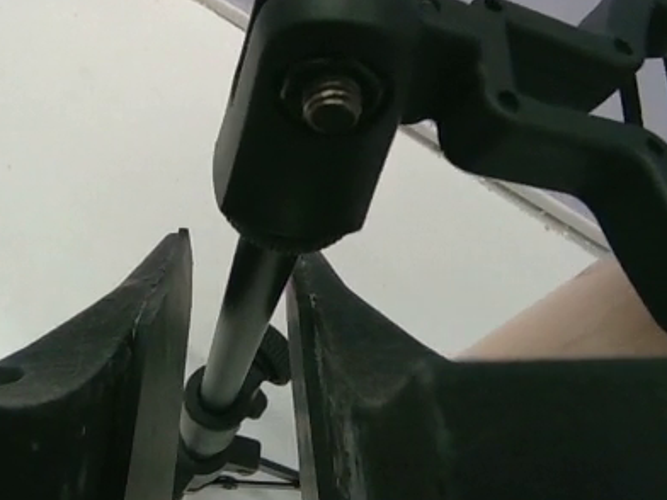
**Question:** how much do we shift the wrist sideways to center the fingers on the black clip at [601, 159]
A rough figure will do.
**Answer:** Right by 7 centimeters

